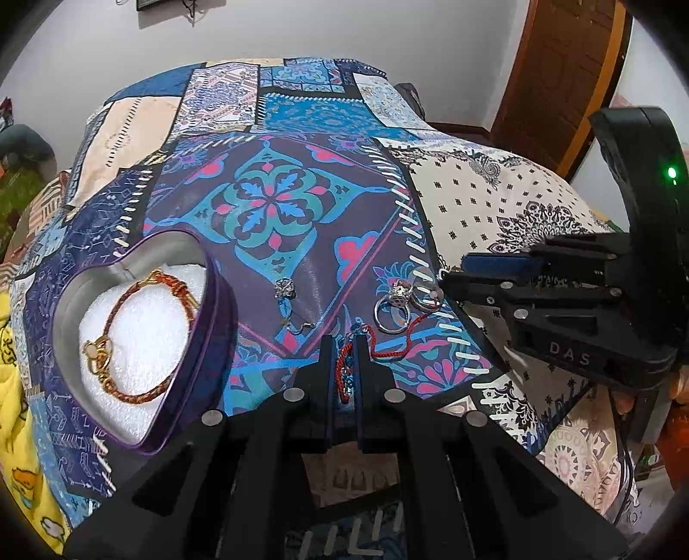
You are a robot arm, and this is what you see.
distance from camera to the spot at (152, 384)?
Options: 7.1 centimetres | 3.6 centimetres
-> 7.1 centimetres
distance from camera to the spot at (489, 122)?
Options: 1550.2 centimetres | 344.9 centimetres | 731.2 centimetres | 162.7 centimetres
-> 162.7 centimetres
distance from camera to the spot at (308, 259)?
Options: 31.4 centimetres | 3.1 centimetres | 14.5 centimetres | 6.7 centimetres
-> 14.5 centimetres
